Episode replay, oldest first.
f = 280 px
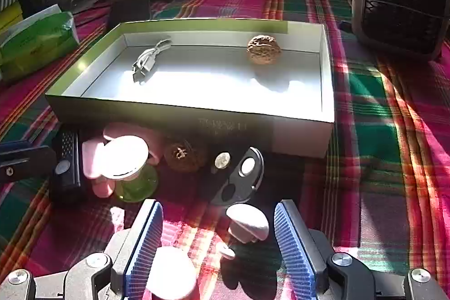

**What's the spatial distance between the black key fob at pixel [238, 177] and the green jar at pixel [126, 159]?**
0.070 m

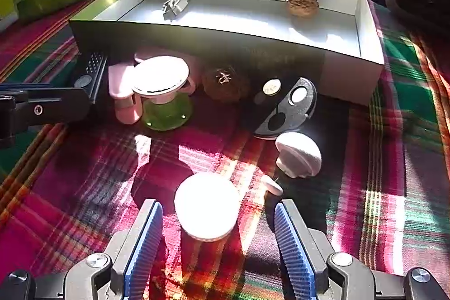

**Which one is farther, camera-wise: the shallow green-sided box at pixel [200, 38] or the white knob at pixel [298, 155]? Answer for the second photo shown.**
The shallow green-sided box

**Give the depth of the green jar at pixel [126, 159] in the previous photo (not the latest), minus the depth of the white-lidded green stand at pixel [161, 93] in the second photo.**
0.025 m

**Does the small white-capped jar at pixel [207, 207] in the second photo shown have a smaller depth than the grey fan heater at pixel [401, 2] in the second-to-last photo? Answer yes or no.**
Yes

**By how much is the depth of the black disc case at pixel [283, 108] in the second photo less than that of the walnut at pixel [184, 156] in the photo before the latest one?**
0.029 m

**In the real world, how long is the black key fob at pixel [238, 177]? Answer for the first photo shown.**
0.037 m

